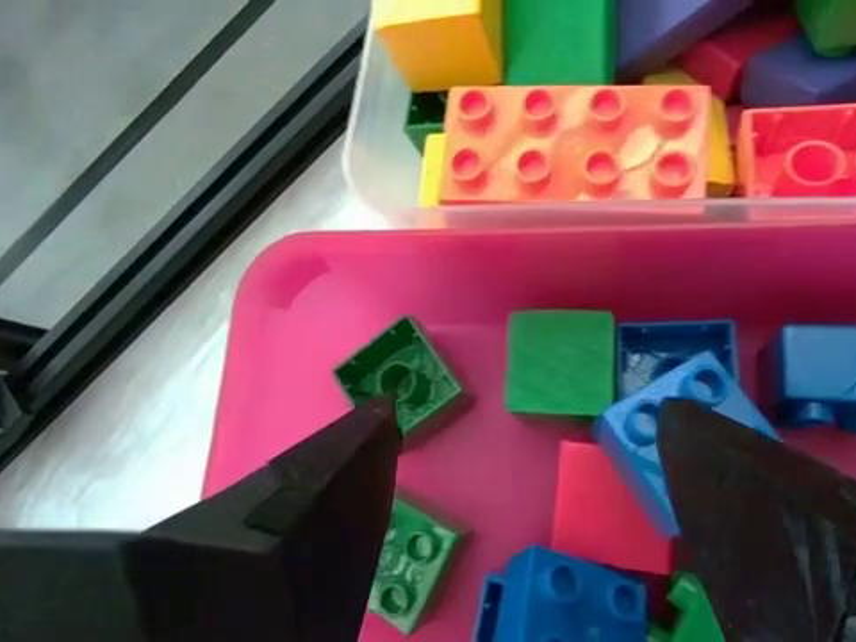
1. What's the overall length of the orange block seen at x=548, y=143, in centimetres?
6.2cm
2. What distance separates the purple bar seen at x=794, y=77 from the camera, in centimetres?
15.0cm
